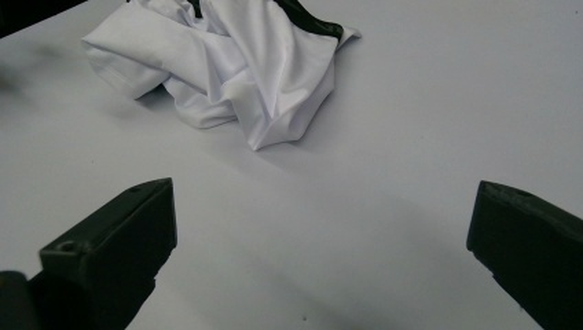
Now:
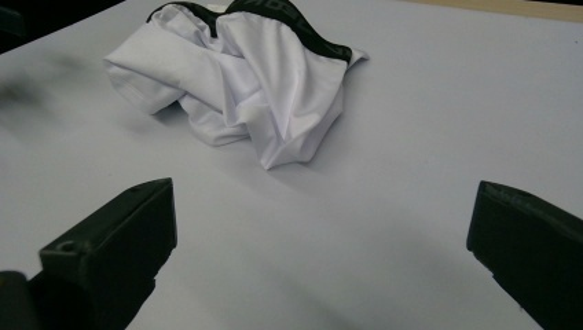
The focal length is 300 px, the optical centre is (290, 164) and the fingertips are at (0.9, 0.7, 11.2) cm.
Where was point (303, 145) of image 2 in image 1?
[291, 121]
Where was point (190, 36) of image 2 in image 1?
[172, 15]
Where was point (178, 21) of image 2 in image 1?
[160, 0]
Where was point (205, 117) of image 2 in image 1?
[191, 100]
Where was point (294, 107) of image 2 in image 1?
[282, 84]
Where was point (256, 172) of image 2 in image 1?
[244, 154]
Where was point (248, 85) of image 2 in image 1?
[233, 64]
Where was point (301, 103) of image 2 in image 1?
[289, 80]
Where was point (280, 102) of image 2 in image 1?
[267, 79]
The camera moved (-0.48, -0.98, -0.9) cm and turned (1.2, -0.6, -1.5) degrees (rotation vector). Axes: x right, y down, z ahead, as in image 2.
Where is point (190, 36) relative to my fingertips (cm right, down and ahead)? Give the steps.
In image 1: (172, 15)
Lens distortion: small
Corrected for the turn = (172, 15) rotated by (-1.2, 0.6, 1.5) degrees = (181, 20)
Disparity in y = 20 - 36 = -16 px
Pixels from centre = 20 - 164 = -144 px
Depth = (focal length · move down - pixels from centre · move ahead) / disparity = (300 · (-0.98) - (-144) · (-0.9)) / (-16) = (-294 - 129.6) / (-16) = -423.6 / (-16) = 26.5 cm
Right of the camera ≈ -9.0 cm
Down from the camera ≈ -11.4 cm
From the fingertips = (right, down, depth) - fingertips = (-9.0, -11.4, 26.5) - (0.9, 0.7, 11.2) = (-9.9, -12.1, 15.3) cm
Between the fingers? no
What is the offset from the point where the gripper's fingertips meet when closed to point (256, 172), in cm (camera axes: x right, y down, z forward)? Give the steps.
In image 1: (244, 154)
Lens distortion: small
Corrected for the turn = (244, 154) rotated by (-1.2, 0.6, 1.5) degrees = (247, 159)
Disparity in y = 159 - 172 = -13 px
Pixels from centre = 159 - 164 = -5 px
Depth = (focal length · move down - pixels from centre · move ahead) / disparity = (300 · (-0.98) - (-5) · (-0.9)) / (-13) = (-294 - 4.5) / (-13) = -298.5 / (-13) = 23.0 cm
Right of the camera = (x - centre x) · depth / focal length = (256 - 290) · 23.0 / 300 = -2.6 cm
Down from the camera = (y - centre y) · depth / focal length = (172 - 164) · 23.0 / 300 = 0.6 cm
From the fingertips = (right, down, depth) - fingertips = (-2.6, 0.6, 23.0) - (0.9, 0.7, 11.2) = (-3.5, -0.1, 11.8) cm
Between the fingers? no
